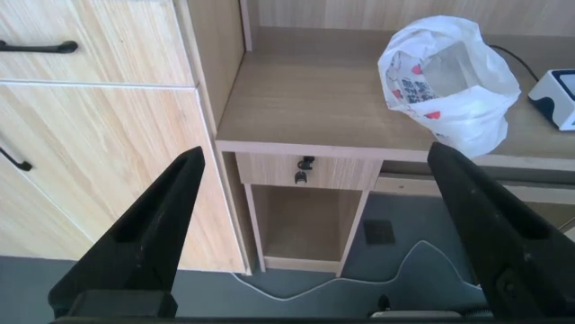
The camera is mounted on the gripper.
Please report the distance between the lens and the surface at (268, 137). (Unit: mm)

521 mm.

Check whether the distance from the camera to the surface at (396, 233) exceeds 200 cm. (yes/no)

No.

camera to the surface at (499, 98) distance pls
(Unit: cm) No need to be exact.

46 cm.

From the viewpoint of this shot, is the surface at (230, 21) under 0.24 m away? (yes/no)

No.

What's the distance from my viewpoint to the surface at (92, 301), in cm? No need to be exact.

7 cm.

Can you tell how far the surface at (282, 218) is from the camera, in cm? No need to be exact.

102 cm.

